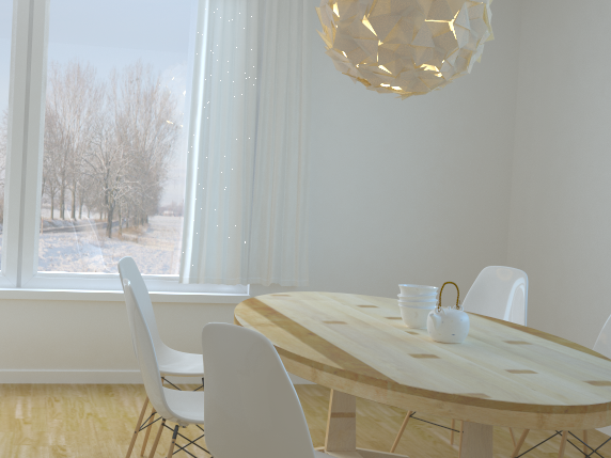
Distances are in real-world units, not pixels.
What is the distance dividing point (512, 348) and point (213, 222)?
2.60 meters

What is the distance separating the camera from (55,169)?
545cm

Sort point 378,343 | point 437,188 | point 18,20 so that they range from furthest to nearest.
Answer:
point 437,188, point 18,20, point 378,343

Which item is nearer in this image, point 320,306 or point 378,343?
point 378,343

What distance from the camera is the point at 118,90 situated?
553 cm

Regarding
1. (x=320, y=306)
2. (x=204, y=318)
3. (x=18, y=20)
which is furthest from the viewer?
(x=204, y=318)

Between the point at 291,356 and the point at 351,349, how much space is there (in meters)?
0.22

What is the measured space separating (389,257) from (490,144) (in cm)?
99

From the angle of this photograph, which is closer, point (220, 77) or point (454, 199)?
point (220, 77)

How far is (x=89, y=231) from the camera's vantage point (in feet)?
18.2

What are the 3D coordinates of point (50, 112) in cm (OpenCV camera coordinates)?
(-149, -68, 543)

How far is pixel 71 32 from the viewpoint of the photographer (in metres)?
5.43

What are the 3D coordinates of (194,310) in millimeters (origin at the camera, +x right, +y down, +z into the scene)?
(-665, 487, 5659)

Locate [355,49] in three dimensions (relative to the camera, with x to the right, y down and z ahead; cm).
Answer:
(17, -63, 333)

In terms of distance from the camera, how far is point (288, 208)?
18.7 ft

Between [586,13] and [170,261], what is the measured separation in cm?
281

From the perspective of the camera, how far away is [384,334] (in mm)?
3431

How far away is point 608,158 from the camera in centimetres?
521

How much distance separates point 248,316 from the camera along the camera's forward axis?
3.66 meters

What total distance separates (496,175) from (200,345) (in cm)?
218

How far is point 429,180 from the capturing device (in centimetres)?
604

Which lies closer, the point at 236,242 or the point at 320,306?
the point at 320,306

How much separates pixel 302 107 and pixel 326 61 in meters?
0.34
